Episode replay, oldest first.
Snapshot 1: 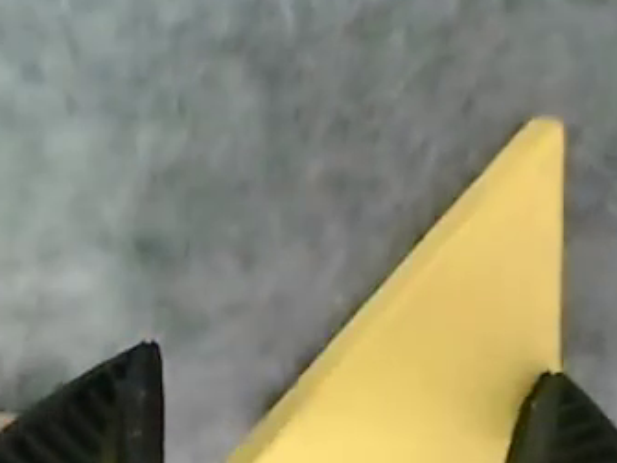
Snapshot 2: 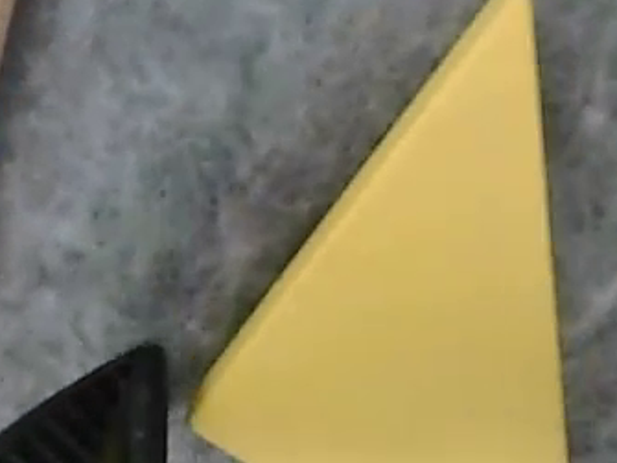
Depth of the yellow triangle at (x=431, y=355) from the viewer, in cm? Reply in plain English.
I'd say 11.4 centimetres.

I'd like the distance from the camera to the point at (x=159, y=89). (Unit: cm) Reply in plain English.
I'd estimate 10.6 centimetres.

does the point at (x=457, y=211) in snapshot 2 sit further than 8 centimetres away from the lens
Yes

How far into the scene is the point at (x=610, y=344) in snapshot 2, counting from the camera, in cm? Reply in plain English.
Roughly 12.4 centimetres.

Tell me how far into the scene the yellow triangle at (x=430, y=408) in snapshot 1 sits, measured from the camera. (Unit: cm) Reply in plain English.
12.9 centimetres or so.

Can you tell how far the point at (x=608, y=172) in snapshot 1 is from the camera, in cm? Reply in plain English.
The camera is 12.6 centimetres from the point at (x=608, y=172) in snapshot 1.

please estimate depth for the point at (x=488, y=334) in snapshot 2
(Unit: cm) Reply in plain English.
Around 11.4 centimetres.

